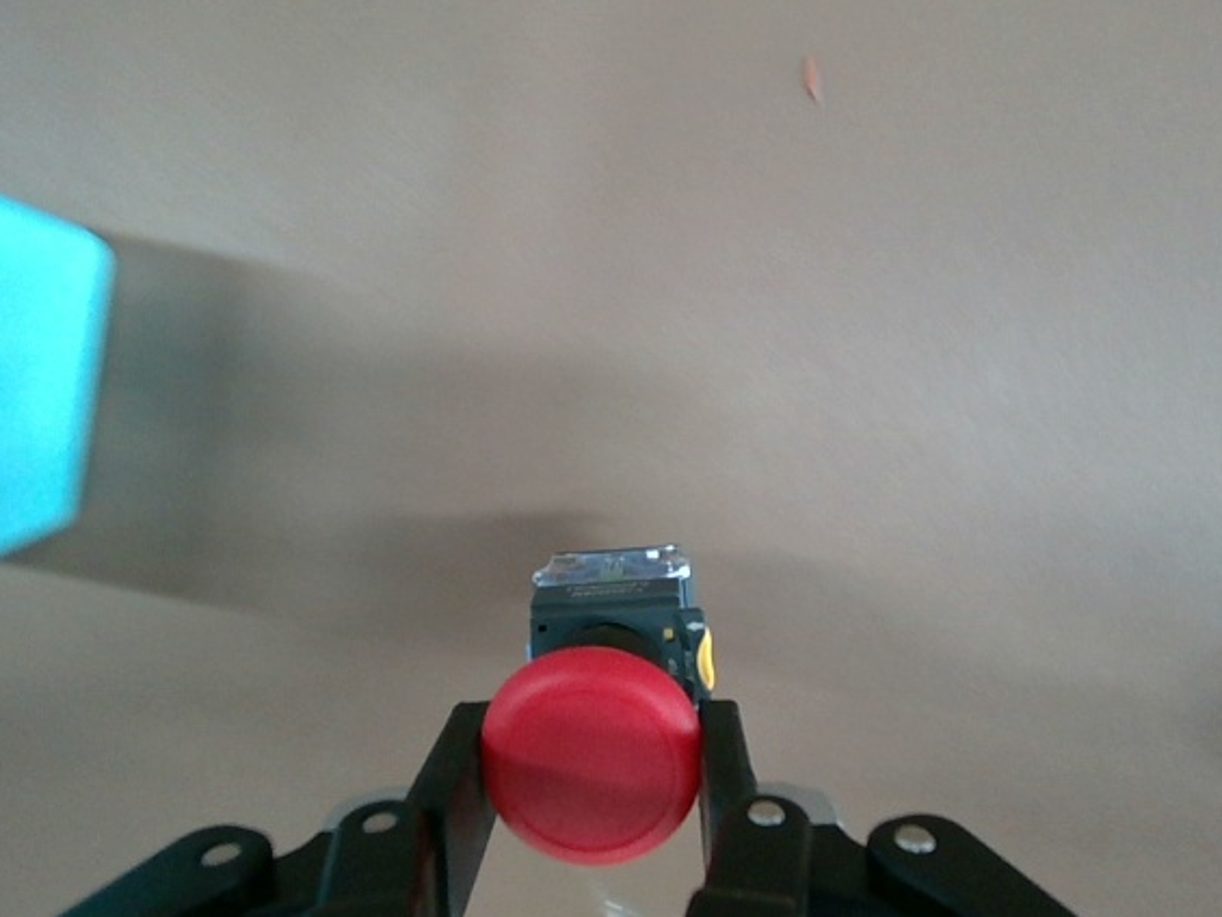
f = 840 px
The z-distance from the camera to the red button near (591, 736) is 13.7 cm.
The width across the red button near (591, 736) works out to 3.6 cm.
